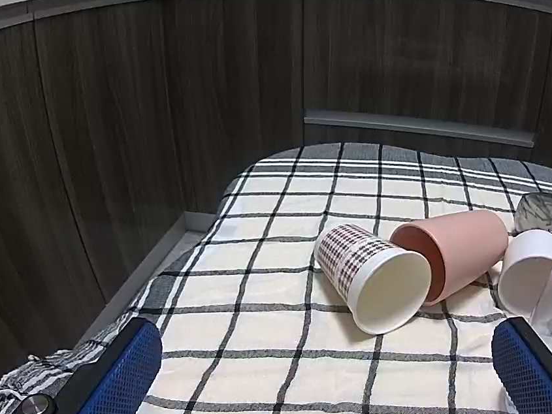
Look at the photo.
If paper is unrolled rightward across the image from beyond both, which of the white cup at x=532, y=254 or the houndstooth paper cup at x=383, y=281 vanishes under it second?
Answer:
the white cup
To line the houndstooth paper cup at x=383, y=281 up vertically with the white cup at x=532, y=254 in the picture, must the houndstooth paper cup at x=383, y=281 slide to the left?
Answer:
no
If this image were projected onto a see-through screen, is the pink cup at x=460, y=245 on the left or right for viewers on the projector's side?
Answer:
right
